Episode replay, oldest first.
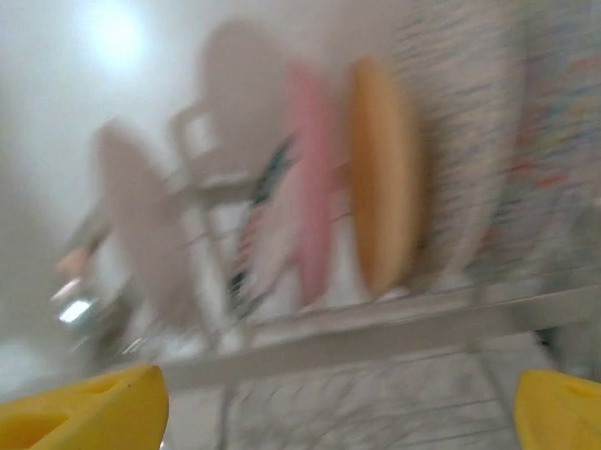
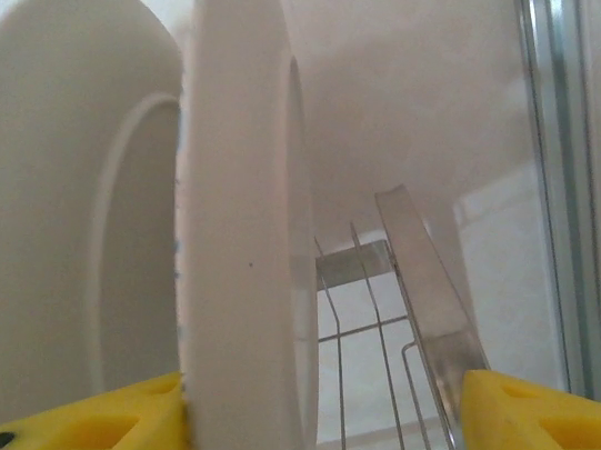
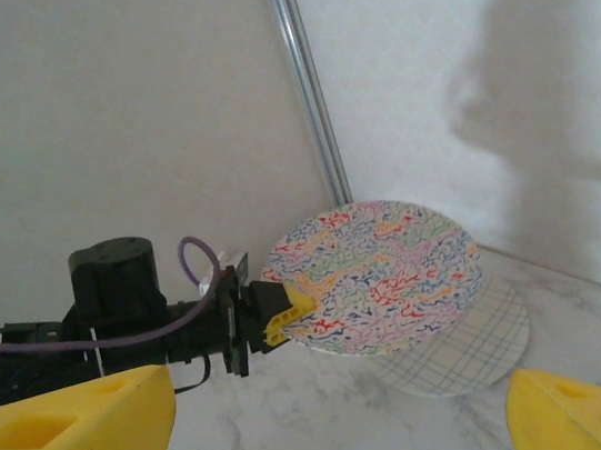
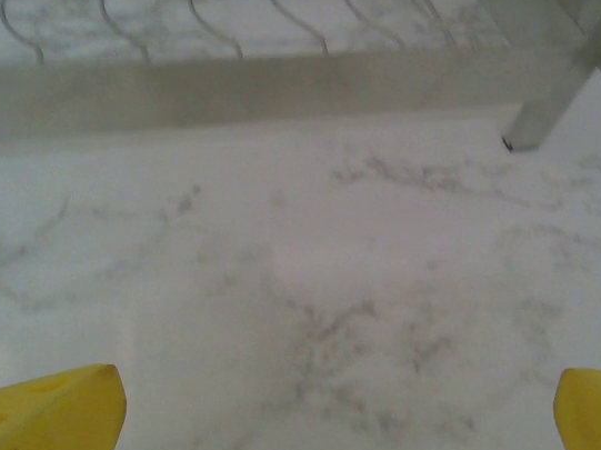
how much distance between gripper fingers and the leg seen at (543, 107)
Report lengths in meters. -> 0.180 m
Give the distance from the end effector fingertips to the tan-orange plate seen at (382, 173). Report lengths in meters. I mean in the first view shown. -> 0.187 m
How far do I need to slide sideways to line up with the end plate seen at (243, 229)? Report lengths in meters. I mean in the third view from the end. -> 0.017 m to the left
